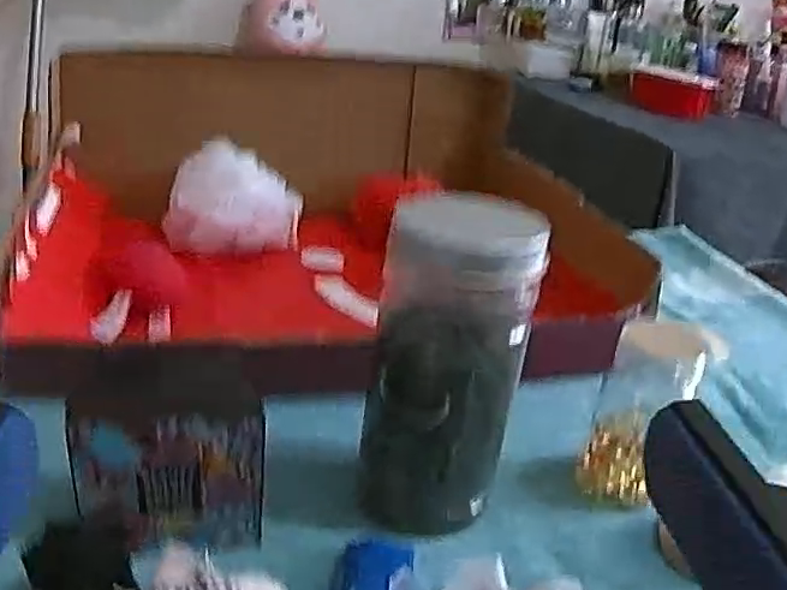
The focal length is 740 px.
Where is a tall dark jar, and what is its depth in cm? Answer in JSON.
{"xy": [452, 361], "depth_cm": 24.9}
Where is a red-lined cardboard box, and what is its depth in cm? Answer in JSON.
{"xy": [242, 108], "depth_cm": 57.1}
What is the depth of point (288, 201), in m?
0.531
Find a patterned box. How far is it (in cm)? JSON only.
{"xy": [166, 463], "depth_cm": 23.6}
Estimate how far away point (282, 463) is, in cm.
31.2
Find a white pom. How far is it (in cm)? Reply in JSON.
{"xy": [232, 198], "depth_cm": 50.3}
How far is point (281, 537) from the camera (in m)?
0.265
